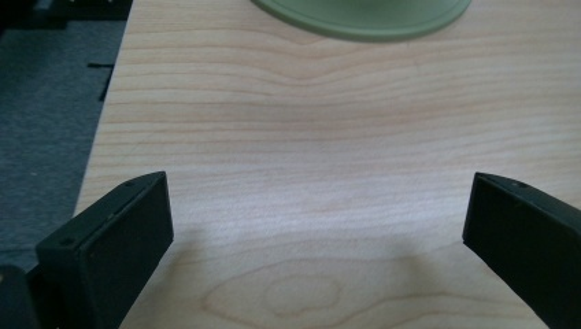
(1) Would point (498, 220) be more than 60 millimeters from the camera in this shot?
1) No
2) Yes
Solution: 2) Yes
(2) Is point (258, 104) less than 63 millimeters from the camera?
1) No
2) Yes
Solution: 1) No
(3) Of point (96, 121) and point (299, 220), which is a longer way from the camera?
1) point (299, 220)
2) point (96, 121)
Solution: 2) point (96, 121)
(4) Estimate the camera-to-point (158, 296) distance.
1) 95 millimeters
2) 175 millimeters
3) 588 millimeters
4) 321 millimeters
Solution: 1) 95 millimeters
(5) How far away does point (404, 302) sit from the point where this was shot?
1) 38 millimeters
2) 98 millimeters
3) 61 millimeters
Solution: 2) 98 millimeters
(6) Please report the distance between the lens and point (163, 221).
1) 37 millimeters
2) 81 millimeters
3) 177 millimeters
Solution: 2) 81 millimeters
